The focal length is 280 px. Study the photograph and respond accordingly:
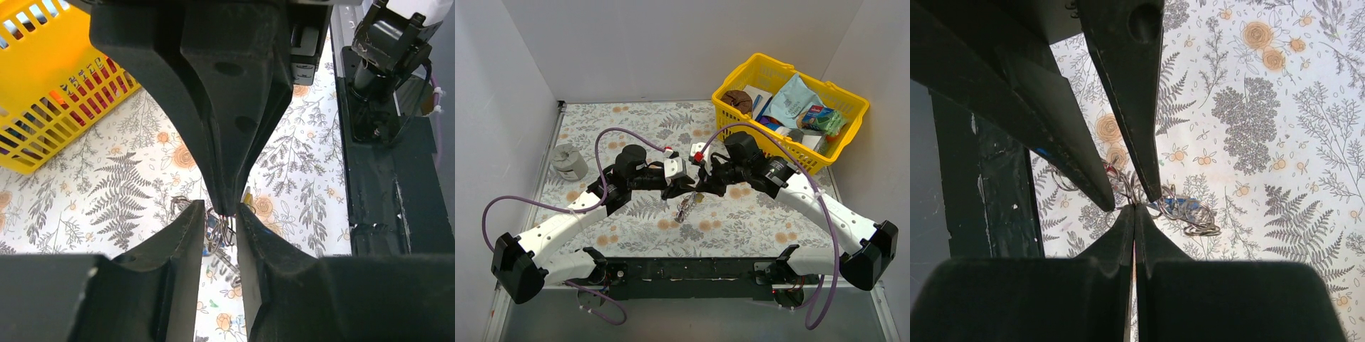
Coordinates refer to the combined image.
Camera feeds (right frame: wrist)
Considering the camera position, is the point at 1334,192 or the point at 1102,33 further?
the point at 1334,192

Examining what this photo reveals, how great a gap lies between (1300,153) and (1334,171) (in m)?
0.048

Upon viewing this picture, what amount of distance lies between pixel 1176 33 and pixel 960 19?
1.243 ft

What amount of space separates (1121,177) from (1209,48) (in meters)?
0.213

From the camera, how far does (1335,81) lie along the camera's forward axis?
367 mm

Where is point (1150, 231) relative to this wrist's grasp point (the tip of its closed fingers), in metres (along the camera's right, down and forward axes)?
(0.006, 0.002, -0.048)

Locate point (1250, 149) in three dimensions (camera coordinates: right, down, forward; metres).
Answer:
(0.147, -0.032, 0.363)

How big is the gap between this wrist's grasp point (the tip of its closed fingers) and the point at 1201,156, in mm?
236

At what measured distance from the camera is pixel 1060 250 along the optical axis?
361 millimetres

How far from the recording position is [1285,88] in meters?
0.369

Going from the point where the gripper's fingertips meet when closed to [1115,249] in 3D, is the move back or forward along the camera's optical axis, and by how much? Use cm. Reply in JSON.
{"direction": "back", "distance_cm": 6.4}

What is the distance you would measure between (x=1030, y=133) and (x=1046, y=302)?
6.4 centimetres

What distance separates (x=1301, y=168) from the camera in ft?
1.173

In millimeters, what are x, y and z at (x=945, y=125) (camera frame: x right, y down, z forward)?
(-269, -68, 386)

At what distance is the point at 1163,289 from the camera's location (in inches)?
1.31

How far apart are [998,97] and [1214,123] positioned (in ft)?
1.086

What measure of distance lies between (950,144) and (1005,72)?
0.390 metres

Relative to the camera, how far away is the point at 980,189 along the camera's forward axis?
37.4cm

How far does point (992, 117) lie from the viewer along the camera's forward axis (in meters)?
0.076

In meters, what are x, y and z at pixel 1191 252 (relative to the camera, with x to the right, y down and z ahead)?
(0.068, 0.099, 0.353)

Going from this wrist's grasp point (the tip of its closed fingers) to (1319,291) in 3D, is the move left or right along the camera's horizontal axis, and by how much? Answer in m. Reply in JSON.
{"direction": "right", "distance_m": 0.022}

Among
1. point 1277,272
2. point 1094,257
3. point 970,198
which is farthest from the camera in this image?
point 970,198

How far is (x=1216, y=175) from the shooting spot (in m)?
0.362

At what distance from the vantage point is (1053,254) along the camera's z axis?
361mm

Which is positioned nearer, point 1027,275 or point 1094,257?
point 1027,275

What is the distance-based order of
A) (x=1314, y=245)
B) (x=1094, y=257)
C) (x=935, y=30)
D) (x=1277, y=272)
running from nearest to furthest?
(x=1277, y=272), (x=935, y=30), (x=1094, y=257), (x=1314, y=245)

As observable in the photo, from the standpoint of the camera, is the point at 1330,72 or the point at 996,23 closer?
the point at 996,23
